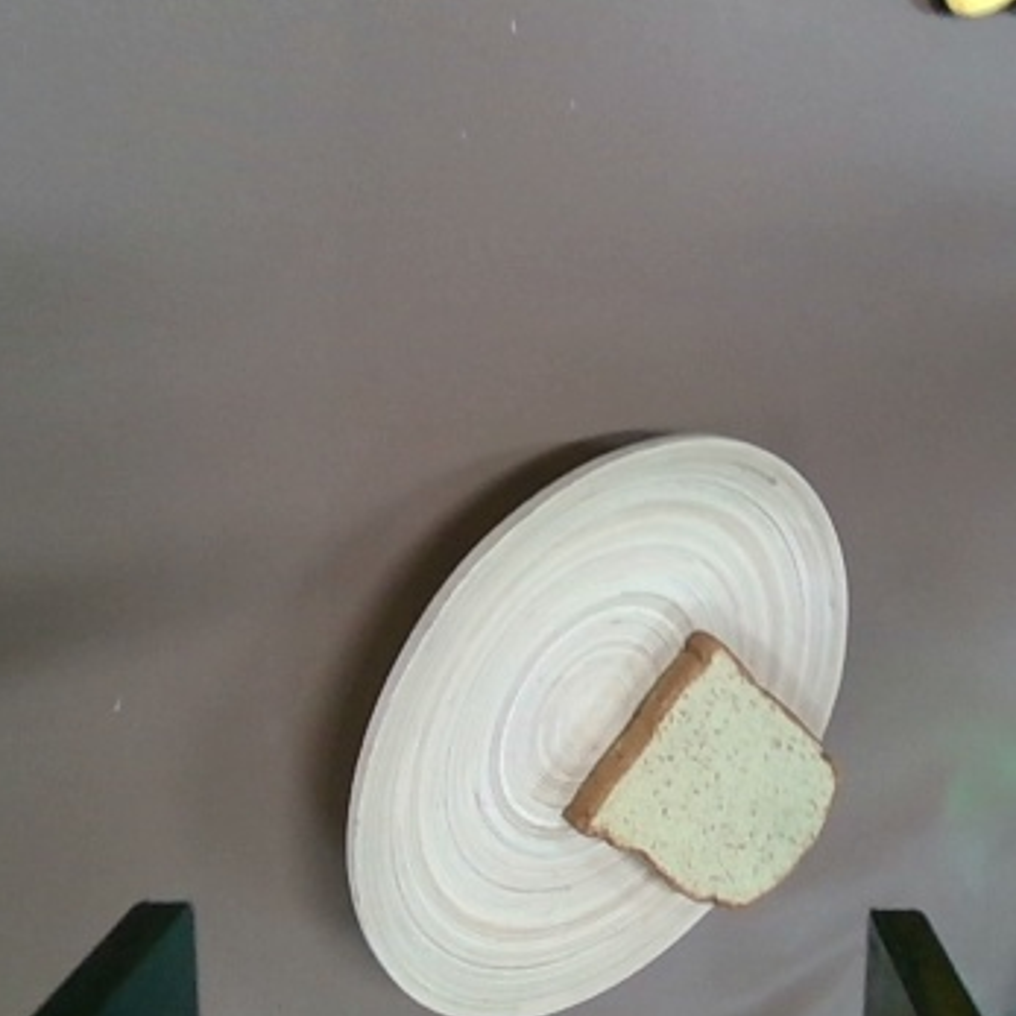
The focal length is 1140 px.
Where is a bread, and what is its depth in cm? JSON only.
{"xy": [710, 789], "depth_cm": 58.0}
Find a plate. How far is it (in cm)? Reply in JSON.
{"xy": [502, 914], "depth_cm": 53.9}
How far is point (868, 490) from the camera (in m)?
0.653
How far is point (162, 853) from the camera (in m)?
0.432
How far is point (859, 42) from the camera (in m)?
0.531
